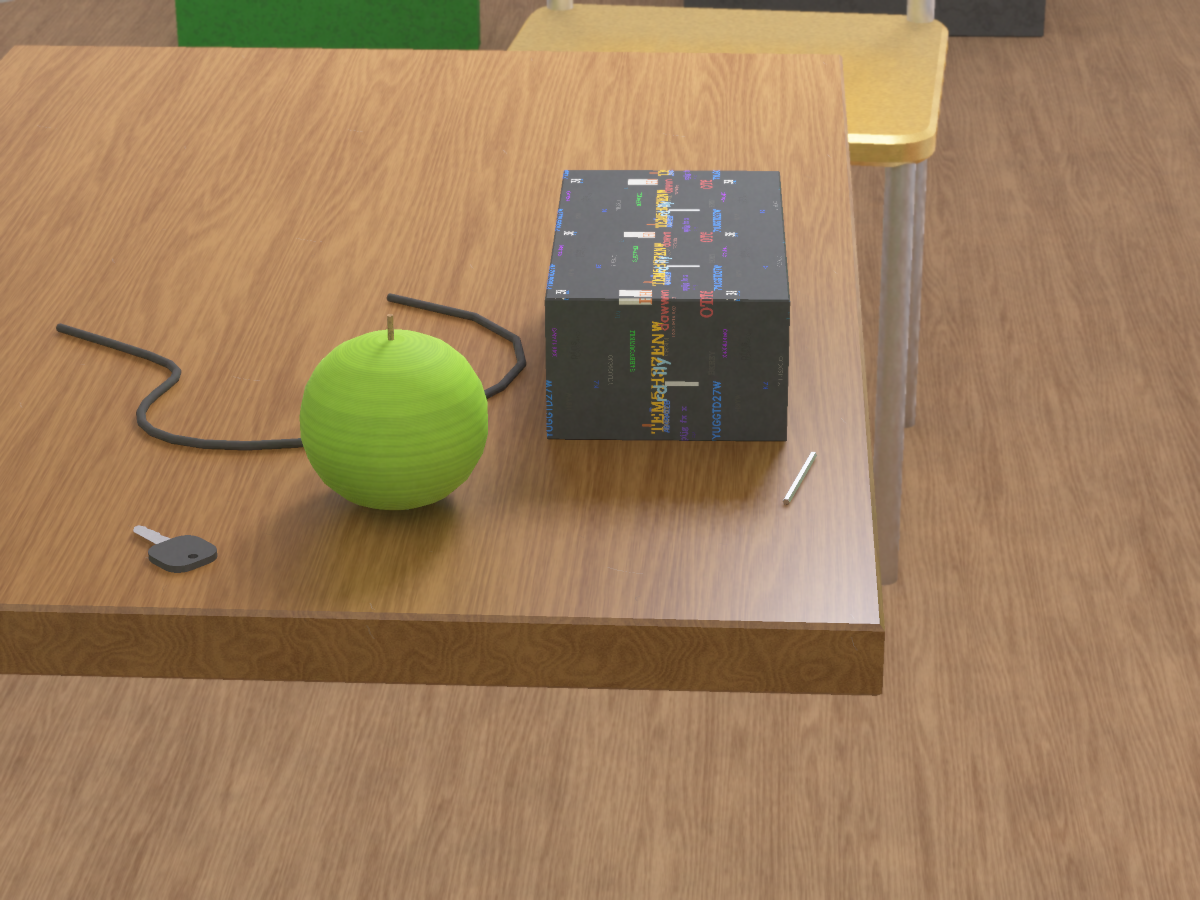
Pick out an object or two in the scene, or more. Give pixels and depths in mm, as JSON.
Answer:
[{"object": "key", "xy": [176, 550], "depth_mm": 1029}]

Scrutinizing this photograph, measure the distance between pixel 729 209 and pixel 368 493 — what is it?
248 mm

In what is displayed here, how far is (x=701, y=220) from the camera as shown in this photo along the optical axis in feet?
3.886

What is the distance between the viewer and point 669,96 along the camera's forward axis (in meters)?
1.566

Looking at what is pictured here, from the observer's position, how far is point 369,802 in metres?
2.284

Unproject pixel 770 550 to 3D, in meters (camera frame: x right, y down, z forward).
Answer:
(0.065, 0.039, 1.033)

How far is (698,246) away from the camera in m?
1.155

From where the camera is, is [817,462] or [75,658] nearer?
[75,658]

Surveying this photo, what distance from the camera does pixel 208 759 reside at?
2.349m

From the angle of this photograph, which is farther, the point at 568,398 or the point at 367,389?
the point at 568,398

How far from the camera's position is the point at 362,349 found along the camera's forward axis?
1.043 m

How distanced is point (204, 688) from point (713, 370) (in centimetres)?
143.4

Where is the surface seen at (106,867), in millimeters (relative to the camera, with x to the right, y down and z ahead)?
(-403, 341, 2196)

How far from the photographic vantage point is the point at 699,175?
124.0cm

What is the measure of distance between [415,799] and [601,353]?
48.63 inches

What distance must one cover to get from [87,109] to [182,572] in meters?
0.600

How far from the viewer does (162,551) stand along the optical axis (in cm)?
102.8
